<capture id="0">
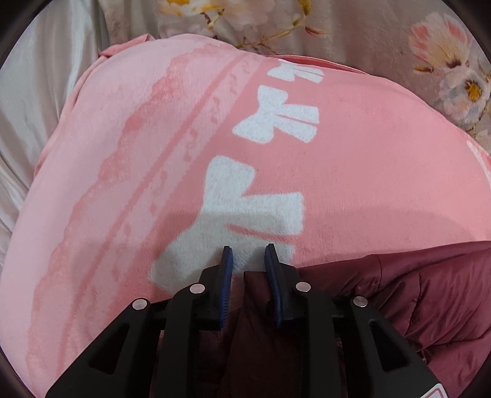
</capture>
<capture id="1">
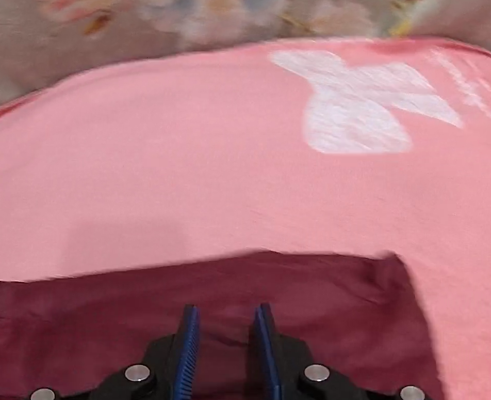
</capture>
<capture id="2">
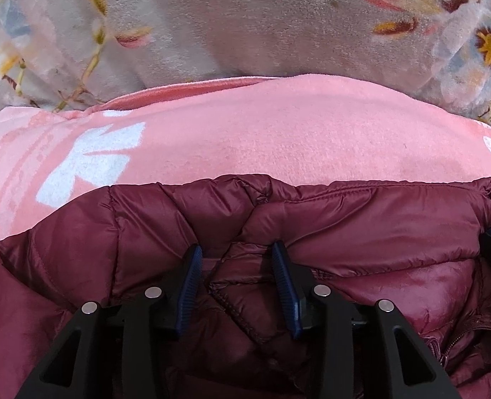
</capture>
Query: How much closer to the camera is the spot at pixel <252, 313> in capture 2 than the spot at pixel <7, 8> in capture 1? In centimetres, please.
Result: 20.7
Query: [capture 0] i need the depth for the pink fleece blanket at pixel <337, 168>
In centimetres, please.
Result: 16.7
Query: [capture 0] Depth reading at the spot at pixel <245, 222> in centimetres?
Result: 13.5
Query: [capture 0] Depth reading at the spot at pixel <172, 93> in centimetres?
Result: 19.2
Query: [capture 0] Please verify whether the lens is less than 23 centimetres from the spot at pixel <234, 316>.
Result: yes
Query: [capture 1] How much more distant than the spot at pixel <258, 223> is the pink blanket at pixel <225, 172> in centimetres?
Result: 4.1
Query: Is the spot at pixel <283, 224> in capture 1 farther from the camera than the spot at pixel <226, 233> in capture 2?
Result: yes
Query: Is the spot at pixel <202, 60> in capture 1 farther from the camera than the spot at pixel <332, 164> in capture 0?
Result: yes
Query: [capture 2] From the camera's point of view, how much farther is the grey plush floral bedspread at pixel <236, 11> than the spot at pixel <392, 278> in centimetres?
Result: 4.5
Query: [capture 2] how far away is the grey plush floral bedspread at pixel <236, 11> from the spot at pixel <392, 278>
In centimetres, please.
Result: 22.0
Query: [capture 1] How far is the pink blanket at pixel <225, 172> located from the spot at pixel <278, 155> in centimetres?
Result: 5.0
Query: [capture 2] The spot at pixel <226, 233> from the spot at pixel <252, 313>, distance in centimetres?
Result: 4.2
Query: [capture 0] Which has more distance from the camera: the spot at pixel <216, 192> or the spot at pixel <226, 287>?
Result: spot at pixel <216, 192>
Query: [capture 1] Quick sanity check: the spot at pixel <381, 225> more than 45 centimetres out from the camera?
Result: no
